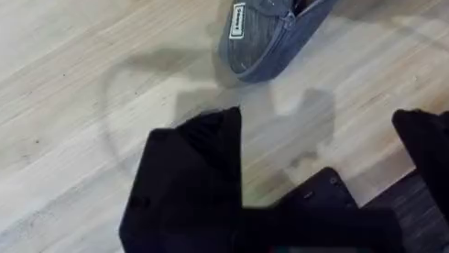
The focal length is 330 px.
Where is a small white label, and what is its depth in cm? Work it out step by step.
Pixel: (237, 29)
Opposite edges: (236, 39), (238, 4)
Size in the image = sqrt((238 - 236)^2 + (39 - 4)^2) = 35 px
Physical size: about 3.6 cm
Depth = focal length * physical size / size in the image = 330 * 3.6 / 35 = 33.9 cm
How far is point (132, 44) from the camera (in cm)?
37.7
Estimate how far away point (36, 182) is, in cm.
36.9
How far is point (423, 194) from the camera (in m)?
0.434
